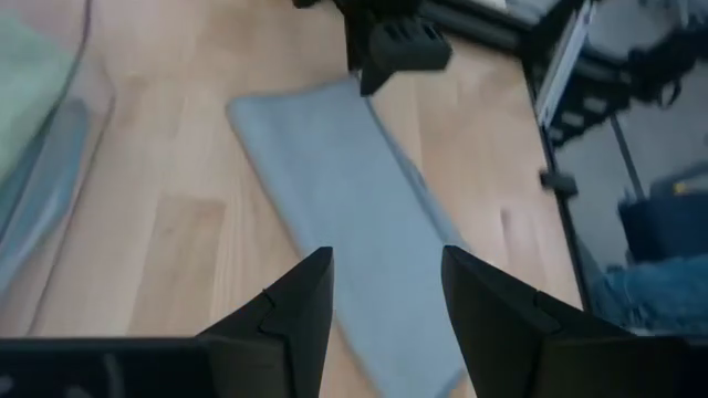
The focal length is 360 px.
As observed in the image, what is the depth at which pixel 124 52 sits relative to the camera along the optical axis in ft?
1.009

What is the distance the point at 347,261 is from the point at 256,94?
180 millimetres

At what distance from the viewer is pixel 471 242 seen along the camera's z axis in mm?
363

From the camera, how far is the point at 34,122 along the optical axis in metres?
0.219

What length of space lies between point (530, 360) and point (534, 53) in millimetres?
560

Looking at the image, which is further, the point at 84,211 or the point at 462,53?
the point at 462,53

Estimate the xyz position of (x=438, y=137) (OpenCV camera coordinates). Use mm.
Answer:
(92, -73, 404)

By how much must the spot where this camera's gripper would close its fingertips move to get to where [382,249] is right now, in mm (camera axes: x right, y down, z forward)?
(13, 23, 214)

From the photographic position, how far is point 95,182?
0.854 feet

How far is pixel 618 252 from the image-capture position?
1.728 meters

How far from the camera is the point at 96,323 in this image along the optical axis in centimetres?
22.9

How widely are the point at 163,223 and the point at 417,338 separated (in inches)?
8.78

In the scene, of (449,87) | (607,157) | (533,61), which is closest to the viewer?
(449,87)

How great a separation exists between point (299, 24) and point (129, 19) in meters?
0.163

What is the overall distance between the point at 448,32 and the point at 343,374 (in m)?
0.442

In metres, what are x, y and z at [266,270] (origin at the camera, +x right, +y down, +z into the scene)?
(-0.071, 0.053, 0.280)

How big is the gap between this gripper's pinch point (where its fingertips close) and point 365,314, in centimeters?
19.9

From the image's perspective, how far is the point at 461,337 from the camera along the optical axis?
0.091 m

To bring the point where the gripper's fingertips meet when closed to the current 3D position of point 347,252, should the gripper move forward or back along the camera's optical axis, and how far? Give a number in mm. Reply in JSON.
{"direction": "forward", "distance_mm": 201}

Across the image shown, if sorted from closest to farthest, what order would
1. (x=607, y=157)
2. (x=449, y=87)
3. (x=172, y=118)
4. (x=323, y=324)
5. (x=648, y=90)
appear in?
(x=323, y=324)
(x=172, y=118)
(x=449, y=87)
(x=648, y=90)
(x=607, y=157)

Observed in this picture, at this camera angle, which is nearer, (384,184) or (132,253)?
(132,253)

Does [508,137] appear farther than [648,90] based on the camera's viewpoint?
No

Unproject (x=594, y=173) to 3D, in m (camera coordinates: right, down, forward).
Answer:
(1.286, -0.157, 1.918)

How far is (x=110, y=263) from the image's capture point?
24.4 centimetres

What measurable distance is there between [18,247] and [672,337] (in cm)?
31.6

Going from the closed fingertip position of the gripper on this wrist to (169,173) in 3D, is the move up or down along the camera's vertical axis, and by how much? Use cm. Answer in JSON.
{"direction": "up", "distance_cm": 4.2}

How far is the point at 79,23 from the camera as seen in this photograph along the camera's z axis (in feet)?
0.993
